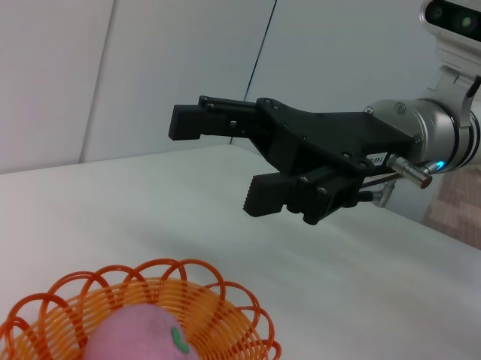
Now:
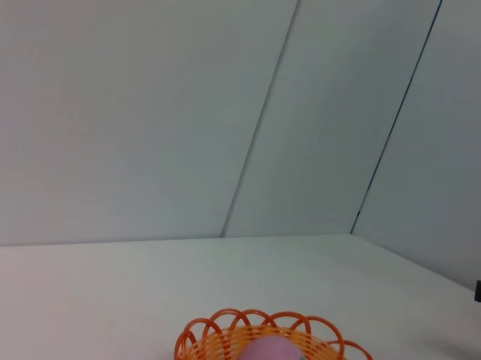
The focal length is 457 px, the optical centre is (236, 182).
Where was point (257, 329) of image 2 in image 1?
[119, 288]
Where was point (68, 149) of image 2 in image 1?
out of view
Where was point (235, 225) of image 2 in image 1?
[96, 146]
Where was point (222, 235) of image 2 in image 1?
[81, 160]
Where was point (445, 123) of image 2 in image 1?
[321, 20]
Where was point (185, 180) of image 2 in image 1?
[18, 96]
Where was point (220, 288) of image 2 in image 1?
[77, 229]
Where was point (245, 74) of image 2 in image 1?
out of view
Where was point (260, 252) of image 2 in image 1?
[129, 177]
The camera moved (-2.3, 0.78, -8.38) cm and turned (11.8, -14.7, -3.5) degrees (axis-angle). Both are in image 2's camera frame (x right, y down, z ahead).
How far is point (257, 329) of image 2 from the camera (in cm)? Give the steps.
Same point in image 1: (119, 288)
Lens distortion: small
Without the rotation = (119, 288) rotated by (-11.8, 14.7, 3.5) degrees = (226, 384)
Disparity in y = 384 − 329 = 55 px
Pixels from centre = 384 − 182 = 202 px
Depth = (focal length × move down − pixels from centre × move ahead) ÷ disparity = (457 × 0.78 − 202 × (-8.38)) ÷ 55 = (356.46 − (-1692.76)) ÷ 55 = 2049.22 ÷ 55 = 37.3 cm
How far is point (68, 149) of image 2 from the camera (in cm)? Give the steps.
Same point in image 1: out of view, so can't triangulate
Depth ≈ 46.6 cm
